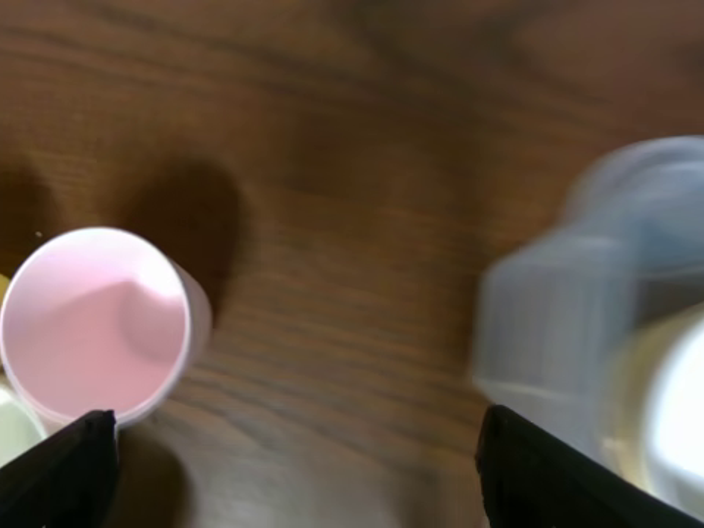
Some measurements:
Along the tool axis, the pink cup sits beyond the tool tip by 15.0 cm.
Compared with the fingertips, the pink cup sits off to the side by 9.8 cm to the left.
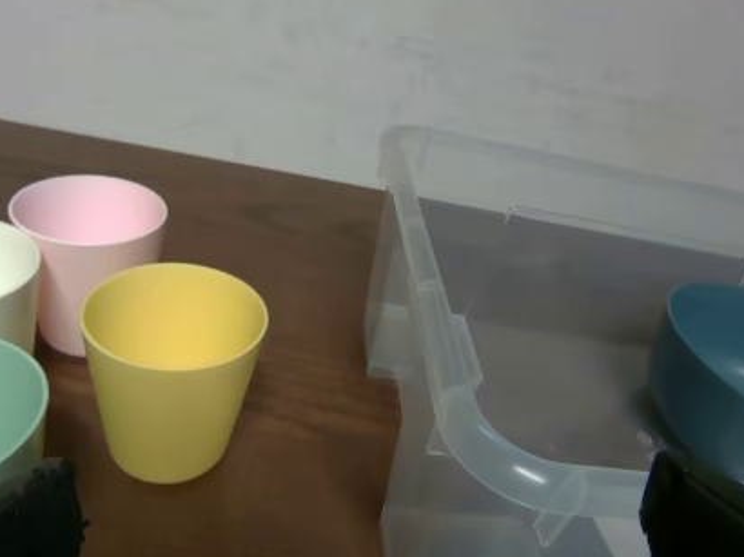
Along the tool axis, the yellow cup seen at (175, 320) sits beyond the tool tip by 18.2 cm.
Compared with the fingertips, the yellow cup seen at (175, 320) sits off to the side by 8.7 cm to the left.
